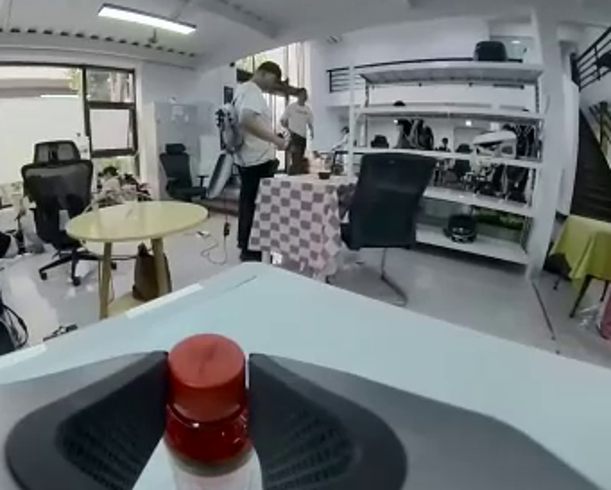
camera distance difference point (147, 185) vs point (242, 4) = 1.23 m.
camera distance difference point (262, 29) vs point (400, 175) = 1.59 m.
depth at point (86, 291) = 1.60 m.
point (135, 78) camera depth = 3.64 m.
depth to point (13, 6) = 1.15 m.
